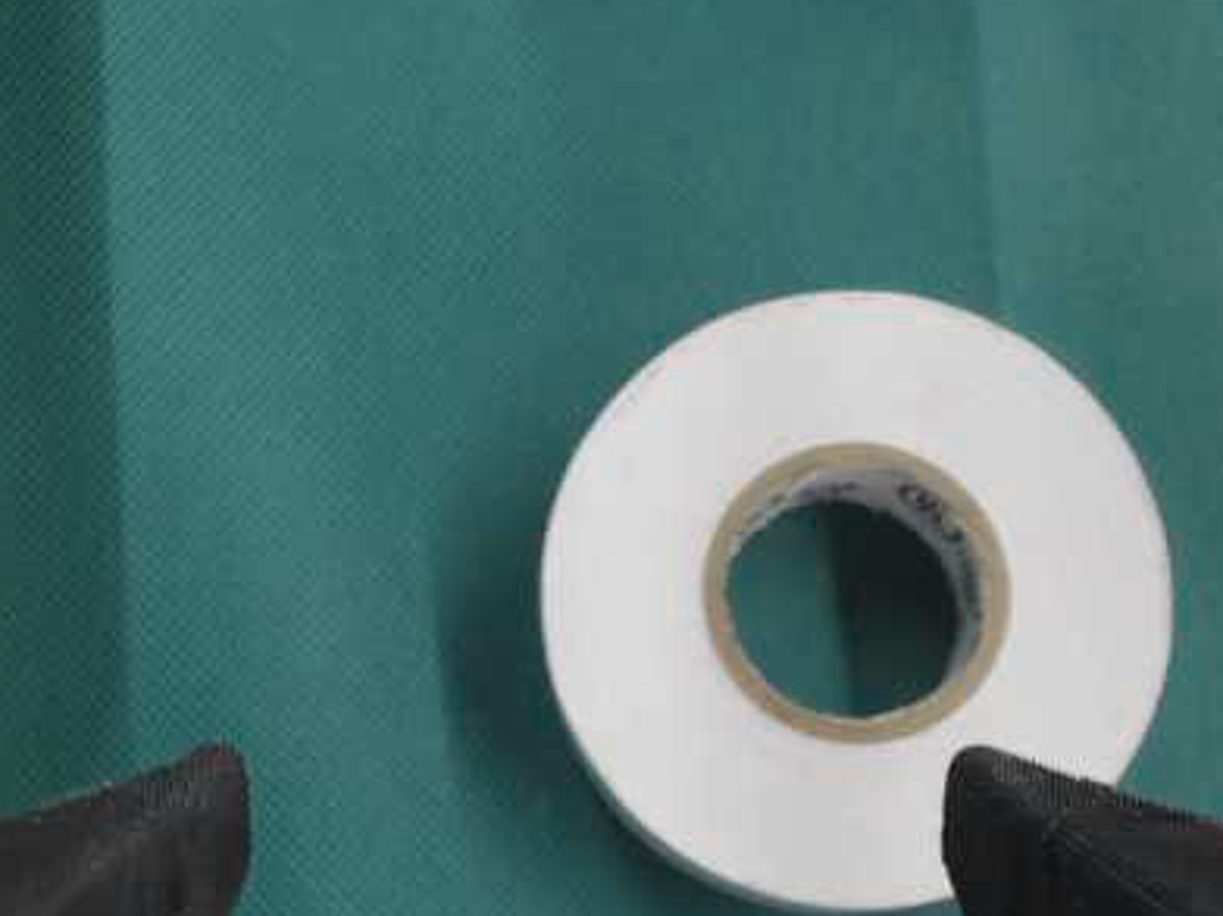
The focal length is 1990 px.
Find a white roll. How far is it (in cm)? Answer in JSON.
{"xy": [902, 404], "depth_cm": 24.1}
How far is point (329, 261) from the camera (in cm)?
26.1
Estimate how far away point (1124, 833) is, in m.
0.132
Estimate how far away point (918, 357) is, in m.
0.241
